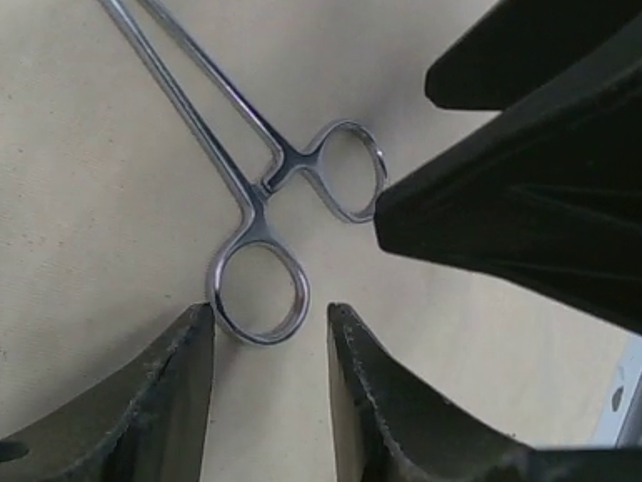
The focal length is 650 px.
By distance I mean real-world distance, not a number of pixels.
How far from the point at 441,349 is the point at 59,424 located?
5.95 inches

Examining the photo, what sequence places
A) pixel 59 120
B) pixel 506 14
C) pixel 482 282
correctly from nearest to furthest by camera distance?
pixel 59 120, pixel 506 14, pixel 482 282

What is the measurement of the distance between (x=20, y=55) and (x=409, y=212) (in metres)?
0.087

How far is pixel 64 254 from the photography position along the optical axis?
137 millimetres

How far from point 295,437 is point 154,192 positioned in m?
0.076

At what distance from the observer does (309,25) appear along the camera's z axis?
18.1cm

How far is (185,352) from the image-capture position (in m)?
0.113

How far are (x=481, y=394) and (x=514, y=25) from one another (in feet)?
0.413

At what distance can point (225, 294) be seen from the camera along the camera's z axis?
0.163 metres

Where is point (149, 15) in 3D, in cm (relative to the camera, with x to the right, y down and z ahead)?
(-4.1, -5.3, 15.0)

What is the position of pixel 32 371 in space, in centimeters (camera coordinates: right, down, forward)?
(-5.9, 2.7, 13.3)

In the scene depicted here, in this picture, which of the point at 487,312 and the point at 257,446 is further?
the point at 487,312

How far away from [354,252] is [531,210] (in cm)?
7.5

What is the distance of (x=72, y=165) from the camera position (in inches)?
5.44

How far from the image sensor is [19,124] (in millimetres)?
131

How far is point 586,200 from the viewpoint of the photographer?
4.58 inches

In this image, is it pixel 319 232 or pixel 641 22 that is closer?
pixel 641 22

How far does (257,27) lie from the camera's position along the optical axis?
0.170 m

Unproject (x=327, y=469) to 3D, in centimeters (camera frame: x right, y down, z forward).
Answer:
(0.2, 6.3, 18.4)

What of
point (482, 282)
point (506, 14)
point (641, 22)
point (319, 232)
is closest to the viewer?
point (641, 22)

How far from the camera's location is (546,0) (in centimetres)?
15.7

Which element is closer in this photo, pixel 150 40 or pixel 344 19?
pixel 150 40

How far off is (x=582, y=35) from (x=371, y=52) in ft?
0.206
